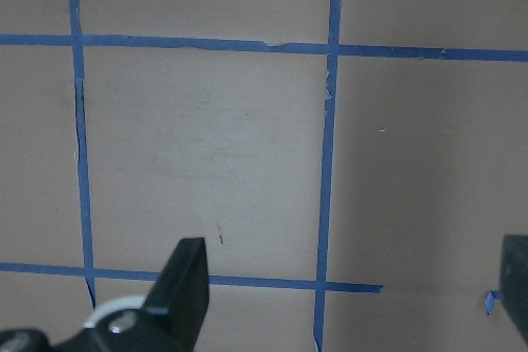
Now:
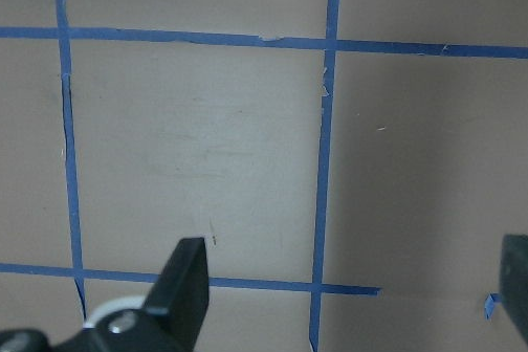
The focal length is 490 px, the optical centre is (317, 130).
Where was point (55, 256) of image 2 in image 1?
[66, 256]
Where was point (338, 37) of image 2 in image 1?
[340, 42]
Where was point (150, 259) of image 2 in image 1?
[158, 258]
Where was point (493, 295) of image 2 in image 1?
[494, 293]
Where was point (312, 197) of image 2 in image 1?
[316, 197]
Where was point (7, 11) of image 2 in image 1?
[23, 19]
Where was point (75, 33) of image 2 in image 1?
[88, 40]
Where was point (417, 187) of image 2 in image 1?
[418, 186]
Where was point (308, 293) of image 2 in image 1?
[312, 291]
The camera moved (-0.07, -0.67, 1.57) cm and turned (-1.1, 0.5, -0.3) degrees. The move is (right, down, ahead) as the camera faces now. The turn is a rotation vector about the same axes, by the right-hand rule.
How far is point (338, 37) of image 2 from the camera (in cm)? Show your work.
In image 1: (340, 42)
Lens distortion: small
Corrected for the turn = (340, 42) rotated by (1.1, -0.5, 0.3) degrees = (336, 32)
Shift in y = 32 − 37 = -5 px, too small to triangulate
Estimated depth ≈ 43.0 cm
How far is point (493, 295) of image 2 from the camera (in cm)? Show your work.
In image 1: (494, 293)
Lens distortion: small
Corrected for the turn = (494, 293) rotated by (1.1, -0.5, 0.3) degrees = (487, 283)
Shift in y = 283 − 295 = -12 px
Pixels from centre = 283 − 130 = 153 px
Depth = (focal length × move down − pixels from centre × move ahead) ÷ shift = (490 × (-0.67) − 153 × 1.57) ÷ (-12) = (-328.3 − 240.21) ÷ (-12) = -568.51 ÷ (-12) = 47.4 cm
